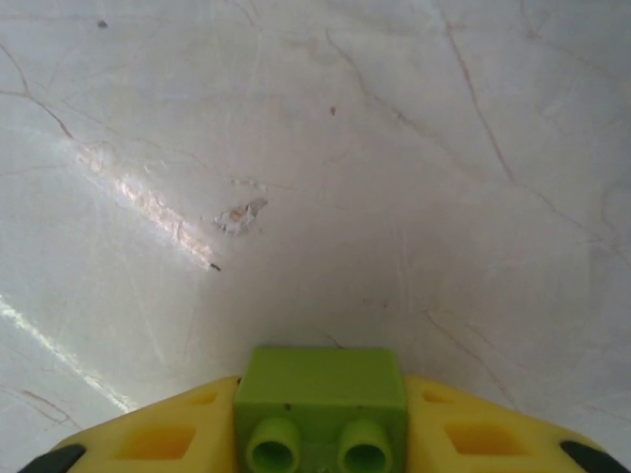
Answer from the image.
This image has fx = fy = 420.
[request] Measured from the camera, is the point at (120, 429) farther than the point at (539, 328)?
[reply] No.
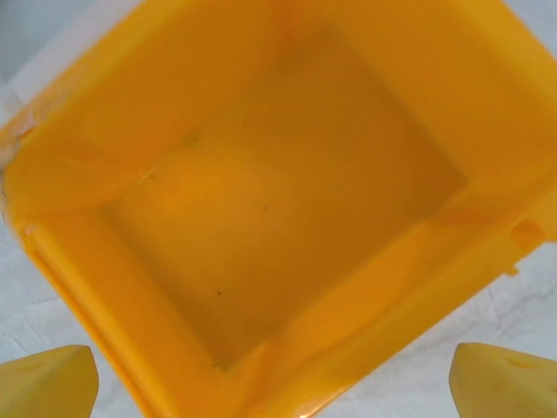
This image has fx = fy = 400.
[request] Measured from the camera, is the point at (315, 172) farther than the point at (124, 58)?
[reply] Yes.
